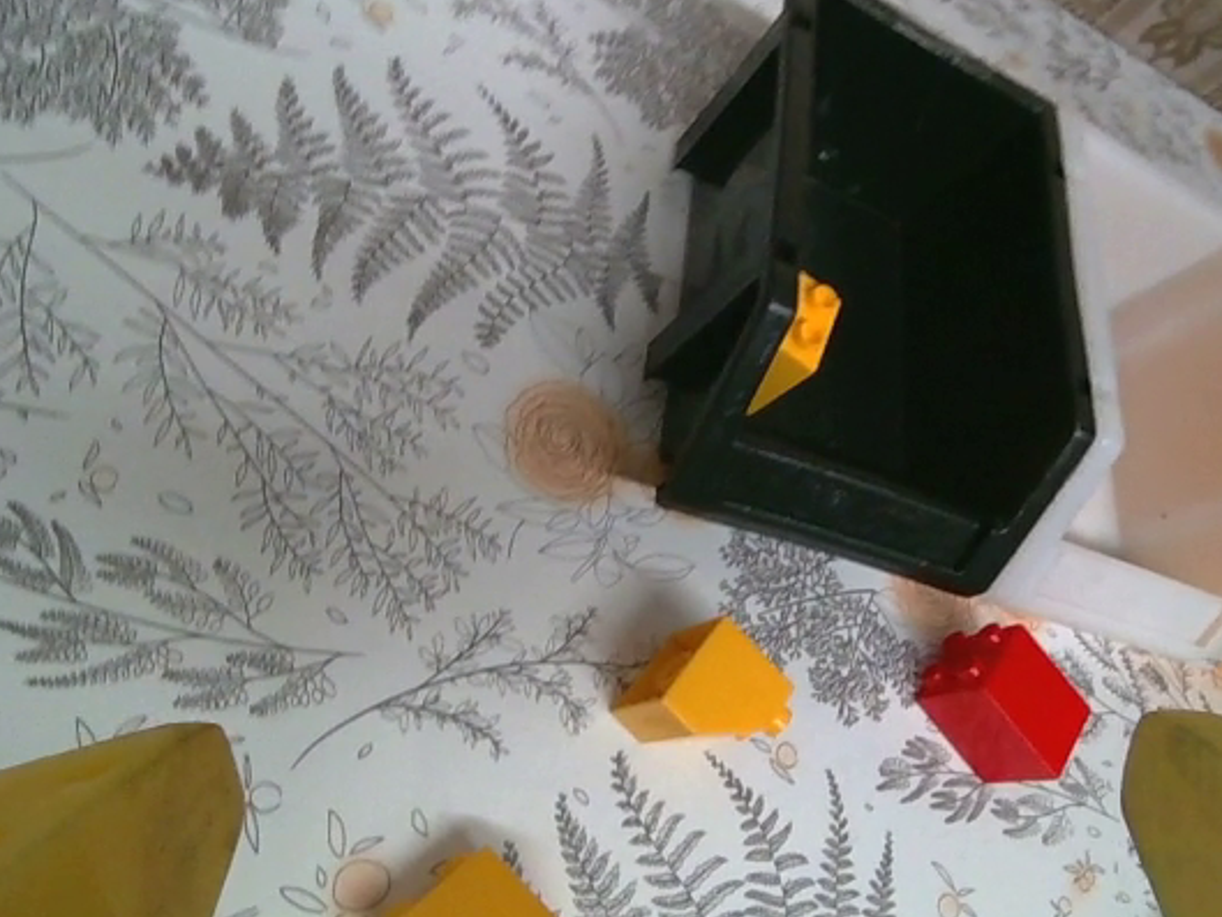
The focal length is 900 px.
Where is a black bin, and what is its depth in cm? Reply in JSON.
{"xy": [867, 160], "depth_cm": 35.9}
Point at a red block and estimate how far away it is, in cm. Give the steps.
Pixel: (994, 694)
Opposite edges: (954, 747), (1051, 666)
Span in pixels = sqrt((1051 - 954)**2 + (747 - 666)**2) = 126 px
Actual span ~ 4.2 cm
Distance = focal length * actual span / span in pixels = 900 * 4.2 / 126 = 30.0 cm
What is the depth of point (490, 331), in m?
0.277
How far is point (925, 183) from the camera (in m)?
0.365
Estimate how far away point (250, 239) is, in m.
0.251
